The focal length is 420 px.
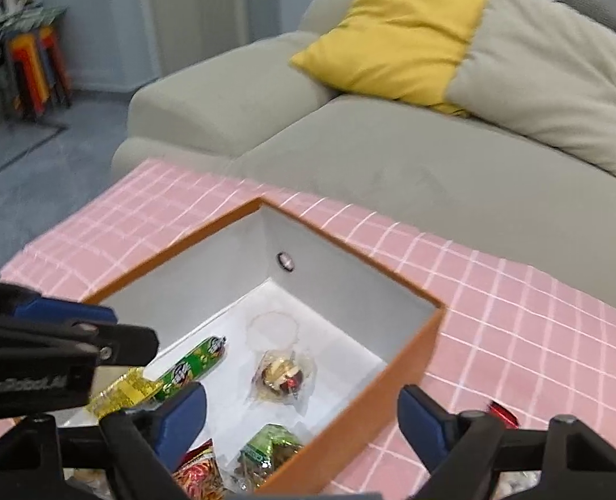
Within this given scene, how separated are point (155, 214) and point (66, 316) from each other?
1.468 feet

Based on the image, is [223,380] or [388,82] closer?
[223,380]

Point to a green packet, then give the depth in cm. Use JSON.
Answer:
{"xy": [270, 445], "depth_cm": 28.3}

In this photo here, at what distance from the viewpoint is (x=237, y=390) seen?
0.376 meters

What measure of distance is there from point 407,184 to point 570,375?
0.373 metres

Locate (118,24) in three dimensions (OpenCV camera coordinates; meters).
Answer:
(-0.992, -1.223, 1.864)

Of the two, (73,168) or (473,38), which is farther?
(73,168)

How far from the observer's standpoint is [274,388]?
14.14 inches

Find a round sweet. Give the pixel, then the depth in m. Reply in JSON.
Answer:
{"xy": [282, 371], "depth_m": 0.359}

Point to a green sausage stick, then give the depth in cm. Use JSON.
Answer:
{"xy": [194, 360], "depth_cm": 37.4}

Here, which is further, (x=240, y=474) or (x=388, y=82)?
(x=388, y=82)

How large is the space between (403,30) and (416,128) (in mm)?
297

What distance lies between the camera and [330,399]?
36.7cm

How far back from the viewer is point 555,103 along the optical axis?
0.701 meters

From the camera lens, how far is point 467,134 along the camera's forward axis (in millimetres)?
756

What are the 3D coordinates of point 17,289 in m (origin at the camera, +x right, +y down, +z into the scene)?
(-0.121, 0.014, 0.146)

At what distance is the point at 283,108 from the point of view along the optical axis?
2.829 ft

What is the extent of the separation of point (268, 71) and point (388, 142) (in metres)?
0.358

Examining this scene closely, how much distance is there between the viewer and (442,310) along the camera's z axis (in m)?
0.298

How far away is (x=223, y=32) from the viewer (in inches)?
101.13
